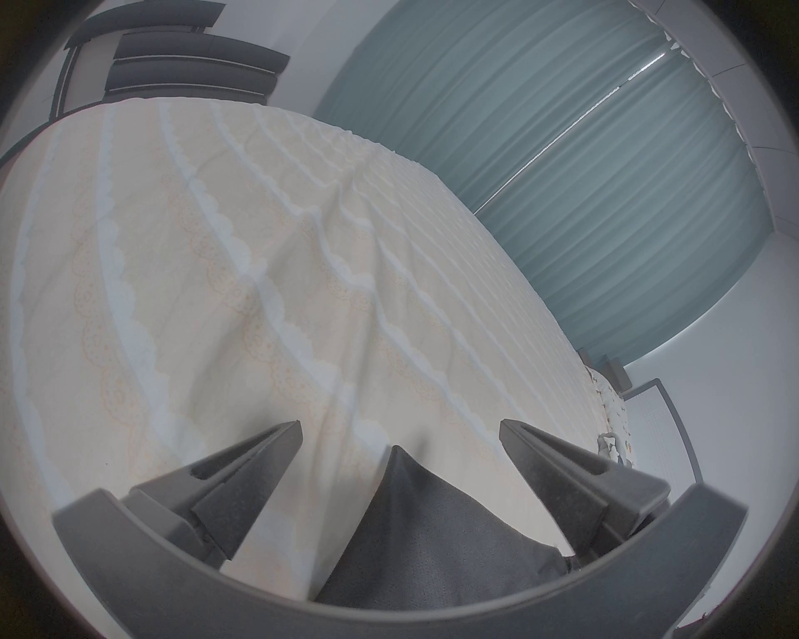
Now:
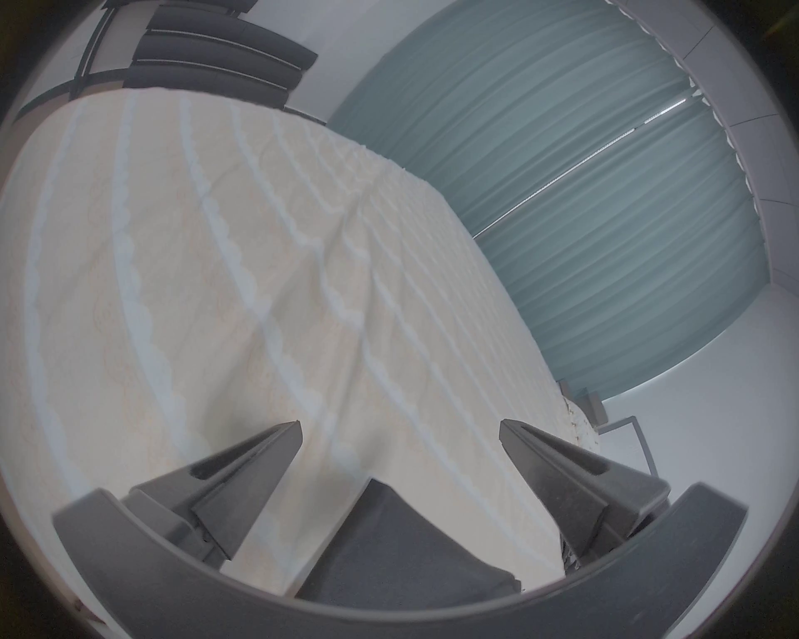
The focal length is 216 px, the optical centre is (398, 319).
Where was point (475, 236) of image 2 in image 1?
[475, 212]
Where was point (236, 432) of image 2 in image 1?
[233, 414]
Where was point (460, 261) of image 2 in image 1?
[465, 234]
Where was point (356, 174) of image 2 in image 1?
[346, 155]
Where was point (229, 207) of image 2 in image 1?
[217, 186]
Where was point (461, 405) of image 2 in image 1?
[490, 373]
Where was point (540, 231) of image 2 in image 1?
[540, 200]
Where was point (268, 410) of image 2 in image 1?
[272, 386]
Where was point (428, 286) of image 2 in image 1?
[437, 254]
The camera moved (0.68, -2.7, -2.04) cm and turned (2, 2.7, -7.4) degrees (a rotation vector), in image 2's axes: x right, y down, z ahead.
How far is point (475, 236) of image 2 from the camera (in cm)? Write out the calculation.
Match in image 1: (475, 212)
Lens distortion: too large to triangulate
Depth by eye ≈ 138.1 cm
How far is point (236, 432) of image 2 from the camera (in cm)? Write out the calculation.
Match in image 1: (233, 414)
Lens distortion: too large to triangulate
Depth by eye ≈ 9.2 cm
